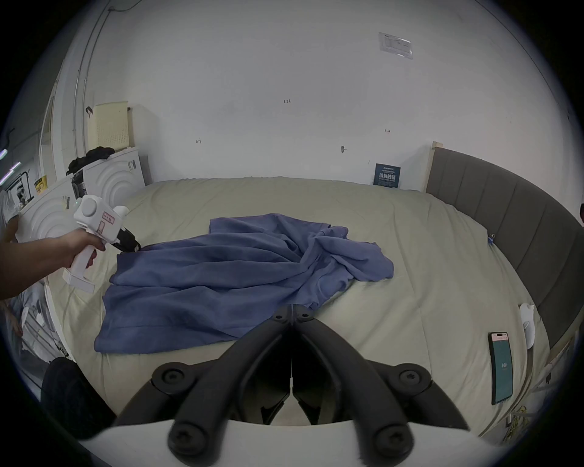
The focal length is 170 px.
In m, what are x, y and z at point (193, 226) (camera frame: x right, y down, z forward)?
(-0.307, -0.024, 0.484)

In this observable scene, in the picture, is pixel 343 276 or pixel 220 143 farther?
pixel 220 143

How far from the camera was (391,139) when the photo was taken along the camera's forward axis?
2.802 feet

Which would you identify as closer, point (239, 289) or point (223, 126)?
point (239, 289)

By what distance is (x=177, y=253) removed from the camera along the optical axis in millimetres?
321

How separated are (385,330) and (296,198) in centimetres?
56.2

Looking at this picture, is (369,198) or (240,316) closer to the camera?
(240,316)

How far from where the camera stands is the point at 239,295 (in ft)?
0.875

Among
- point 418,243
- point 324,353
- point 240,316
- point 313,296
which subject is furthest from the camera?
point 418,243

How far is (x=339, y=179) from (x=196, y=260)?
0.976m

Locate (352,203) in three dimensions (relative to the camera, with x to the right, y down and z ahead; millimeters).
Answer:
(236, -119, 647)

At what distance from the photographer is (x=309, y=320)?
8.7cm

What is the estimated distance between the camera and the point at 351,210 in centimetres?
58.3

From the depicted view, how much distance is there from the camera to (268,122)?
92.1 cm

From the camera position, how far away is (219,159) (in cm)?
108.2

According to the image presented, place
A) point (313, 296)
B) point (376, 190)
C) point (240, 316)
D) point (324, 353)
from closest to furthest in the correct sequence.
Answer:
point (324, 353), point (240, 316), point (313, 296), point (376, 190)

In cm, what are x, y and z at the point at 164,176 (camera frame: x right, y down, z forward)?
(-113.0, -50.5, 120.4)

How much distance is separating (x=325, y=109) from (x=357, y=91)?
233mm

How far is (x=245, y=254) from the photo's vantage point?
0.338m

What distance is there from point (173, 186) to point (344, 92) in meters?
1.203

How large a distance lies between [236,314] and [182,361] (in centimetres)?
11.8

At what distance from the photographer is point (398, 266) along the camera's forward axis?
13.33 inches

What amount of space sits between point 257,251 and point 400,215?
0.518 metres
